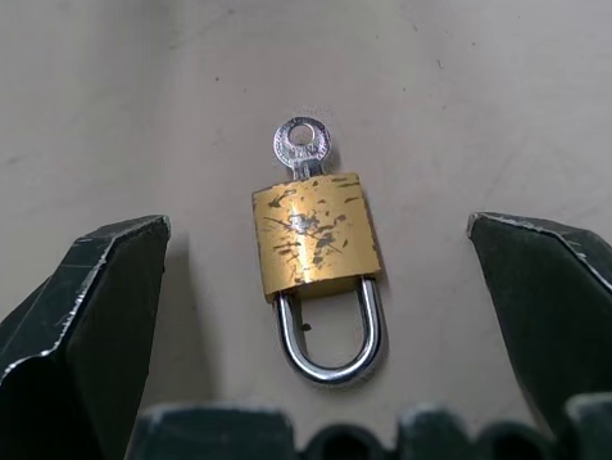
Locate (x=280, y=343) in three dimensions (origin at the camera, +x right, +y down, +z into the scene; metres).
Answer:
(-0.005, 0.022, 0.099)

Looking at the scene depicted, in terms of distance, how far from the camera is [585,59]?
12.4 cm

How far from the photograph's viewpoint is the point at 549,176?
0.112 meters

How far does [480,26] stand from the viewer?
0.130 metres

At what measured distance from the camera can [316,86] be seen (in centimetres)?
12.5

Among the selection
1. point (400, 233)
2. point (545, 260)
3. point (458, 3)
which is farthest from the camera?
point (458, 3)

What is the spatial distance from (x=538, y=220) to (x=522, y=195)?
0.027 m

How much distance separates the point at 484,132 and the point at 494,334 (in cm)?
4.6

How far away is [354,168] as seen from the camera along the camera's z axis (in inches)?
4.50

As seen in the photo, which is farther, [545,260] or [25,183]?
[25,183]

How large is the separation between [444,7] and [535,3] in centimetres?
2.4

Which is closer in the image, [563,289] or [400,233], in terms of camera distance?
[563,289]

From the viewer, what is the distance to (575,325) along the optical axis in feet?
0.239

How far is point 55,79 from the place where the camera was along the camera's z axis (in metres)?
0.128

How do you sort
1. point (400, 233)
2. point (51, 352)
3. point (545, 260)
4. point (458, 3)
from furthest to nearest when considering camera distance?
point (458, 3) → point (400, 233) → point (545, 260) → point (51, 352)

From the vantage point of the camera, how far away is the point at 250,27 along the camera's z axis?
5.26 inches

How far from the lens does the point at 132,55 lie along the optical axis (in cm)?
13.1

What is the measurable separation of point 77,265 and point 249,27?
0.290 feet

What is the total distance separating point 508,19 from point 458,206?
2.25 inches

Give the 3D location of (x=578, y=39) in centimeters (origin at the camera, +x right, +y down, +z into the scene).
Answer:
(6.8, -4.8, 12.7)

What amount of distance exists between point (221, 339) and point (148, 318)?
2.0cm

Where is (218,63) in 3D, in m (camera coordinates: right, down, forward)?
(-0.022, -0.043, 0.129)

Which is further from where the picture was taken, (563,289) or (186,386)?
(186,386)
